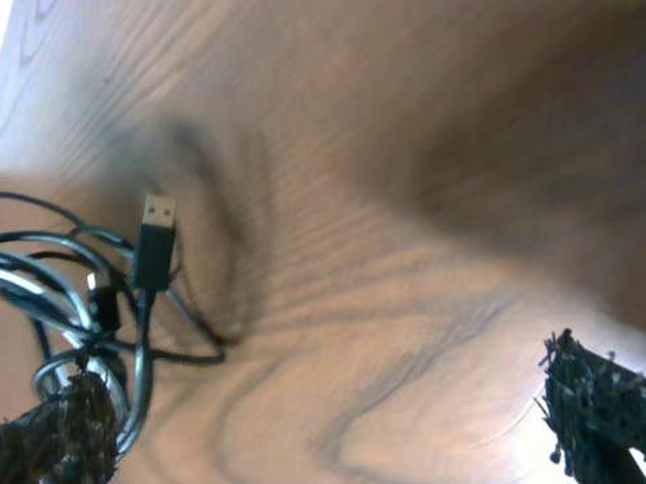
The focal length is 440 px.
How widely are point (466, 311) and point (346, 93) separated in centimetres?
9.6

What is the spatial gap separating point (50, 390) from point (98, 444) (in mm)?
100

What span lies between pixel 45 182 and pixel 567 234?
0.51 metres

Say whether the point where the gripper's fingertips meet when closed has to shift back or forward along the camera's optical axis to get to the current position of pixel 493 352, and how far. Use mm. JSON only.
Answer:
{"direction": "forward", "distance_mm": 45}

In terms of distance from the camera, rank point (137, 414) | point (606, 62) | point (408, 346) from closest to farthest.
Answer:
point (606, 62) < point (408, 346) < point (137, 414)

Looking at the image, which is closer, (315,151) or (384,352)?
(384,352)

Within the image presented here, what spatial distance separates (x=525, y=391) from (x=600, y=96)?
87mm

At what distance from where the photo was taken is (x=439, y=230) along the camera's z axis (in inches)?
5.95

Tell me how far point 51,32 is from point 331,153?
0.41 meters

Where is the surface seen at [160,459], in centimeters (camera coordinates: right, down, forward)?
(-11.2, 15.1, 29.9)

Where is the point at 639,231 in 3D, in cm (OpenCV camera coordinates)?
(8.2, -0.3, 11.3)

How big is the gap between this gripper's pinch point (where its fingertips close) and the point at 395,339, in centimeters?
7.6

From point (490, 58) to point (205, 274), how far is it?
18.4cm

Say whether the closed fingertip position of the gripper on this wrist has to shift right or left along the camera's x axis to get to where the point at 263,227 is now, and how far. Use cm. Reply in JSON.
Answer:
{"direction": "left", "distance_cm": 2.7}

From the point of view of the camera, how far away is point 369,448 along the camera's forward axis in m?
0.18

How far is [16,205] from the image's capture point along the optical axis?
1.799 feet

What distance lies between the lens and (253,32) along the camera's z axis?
0.705 ft

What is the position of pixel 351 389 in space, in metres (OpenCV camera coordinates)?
(0.012, 0.061, 0.181)

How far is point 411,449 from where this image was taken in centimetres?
16.2

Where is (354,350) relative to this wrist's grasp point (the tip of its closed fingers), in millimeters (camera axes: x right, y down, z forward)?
(15, 10, 84)

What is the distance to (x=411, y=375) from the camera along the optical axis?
161mm

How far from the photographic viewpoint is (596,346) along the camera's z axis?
12.1 cm

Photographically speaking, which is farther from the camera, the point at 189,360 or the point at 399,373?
the point at 189,360

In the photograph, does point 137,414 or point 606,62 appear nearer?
point 606,62

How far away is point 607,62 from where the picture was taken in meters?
0.12

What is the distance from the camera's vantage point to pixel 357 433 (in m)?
0.18

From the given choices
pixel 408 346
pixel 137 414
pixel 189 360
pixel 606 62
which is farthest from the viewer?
pixel 189 360
